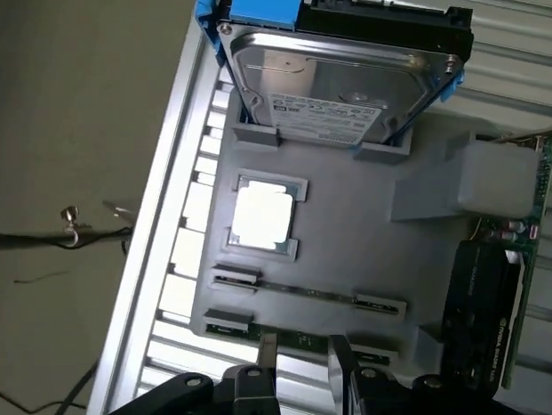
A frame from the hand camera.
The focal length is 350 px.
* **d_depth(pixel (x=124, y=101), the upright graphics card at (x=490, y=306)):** 39.2 inches.
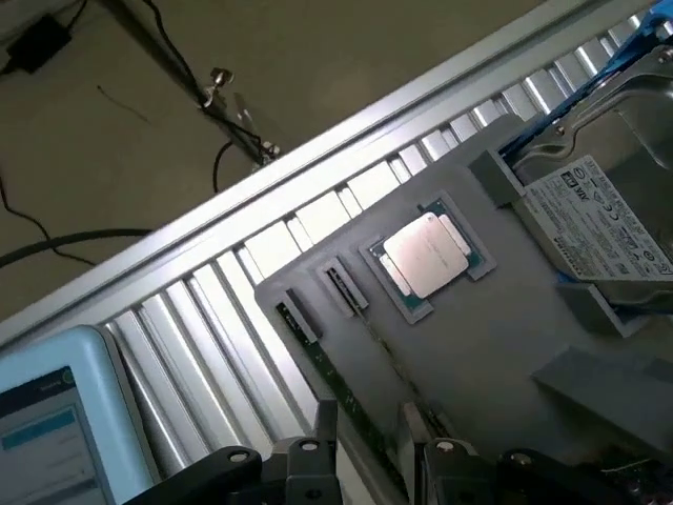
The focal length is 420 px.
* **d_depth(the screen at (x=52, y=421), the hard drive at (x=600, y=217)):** 2.5 inches.
